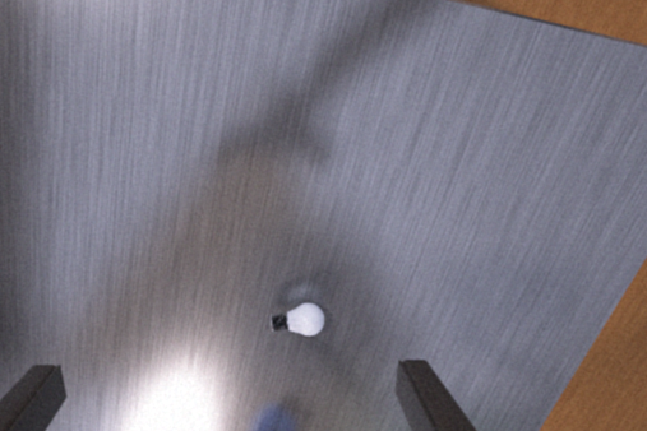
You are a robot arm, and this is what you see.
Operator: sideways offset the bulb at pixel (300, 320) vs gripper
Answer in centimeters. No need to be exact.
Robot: 3cm to the right
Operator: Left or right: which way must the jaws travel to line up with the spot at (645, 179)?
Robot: right
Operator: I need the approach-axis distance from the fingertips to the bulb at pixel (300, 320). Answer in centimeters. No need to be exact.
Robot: 12cm
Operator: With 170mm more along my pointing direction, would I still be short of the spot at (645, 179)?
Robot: no
